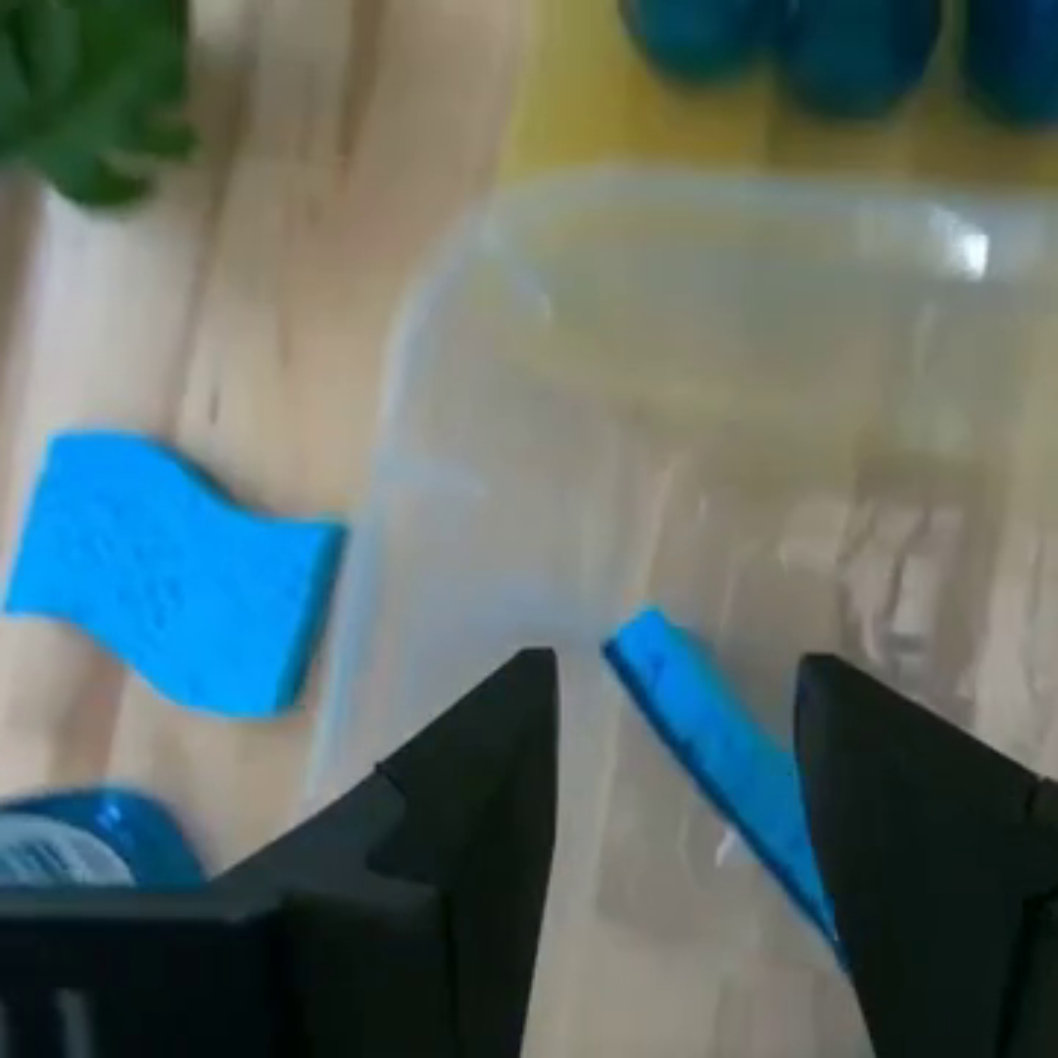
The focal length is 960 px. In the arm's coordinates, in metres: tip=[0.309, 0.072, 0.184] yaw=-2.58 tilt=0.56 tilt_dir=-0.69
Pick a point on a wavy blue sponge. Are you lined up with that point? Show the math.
Wavy blue sponge: at (724, 771)
Where the gripper would land: (747, 706)
Gap right in the picture ≈ -0.005 m
Gap up in the picture ≈ -0.013 m
Picture right, in the arm's axes = (cos(yaw), sin(yaw)) = (cos(-2.58), sin(-2.58)) = (-0.846, -0.533)
Picture up, in the arm's axes = (-sin(yaw), cos(yaw)) = (0.533, -0.846)
Move = gap right * picture right + gap up * picture up = -0.005 * (-0.846, -0.533) + (-0.013) * (0.533, -0.846) = (-0.003, 0.014) m
Target = tip + move = (0.309, 0.072) + (-0.003, 0.014) = (0.306, 0.086) m
Length of the move = sqrt((-0.003)^2 + 0.014^2) = 0.014 m
Lined up (within 0.02 m)? 0.014 < 0.02, so yes
